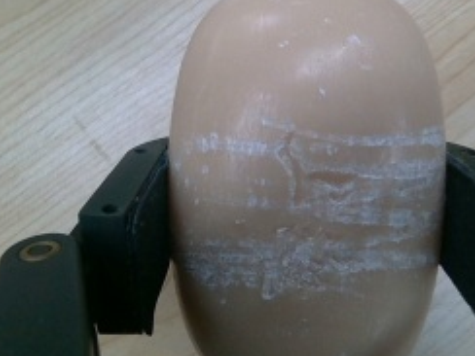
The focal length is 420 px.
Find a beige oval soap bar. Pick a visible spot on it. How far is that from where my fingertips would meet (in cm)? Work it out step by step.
Where the fingertips would meet: at (293, 191), depth ~ 11.4 cm
Beige oval soap bar: at (306, 148), depth ~ 7.2 cm
Forward = object depth - fingertip depth = 7.2 - 11.4 = -4.2 cm
Right of the fingertips ~ -0.1 cm
Down from the fingertips ~ -1.0 cm
Straight-line distance = sqrt(forward**2 + right**2 + down**2) = sqrt((-4.2)**2 + (-0.1)**2 + (-1.0)**2) = 4.3 cm
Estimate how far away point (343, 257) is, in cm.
7.4
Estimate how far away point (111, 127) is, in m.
0.139
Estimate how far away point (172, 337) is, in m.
0.146
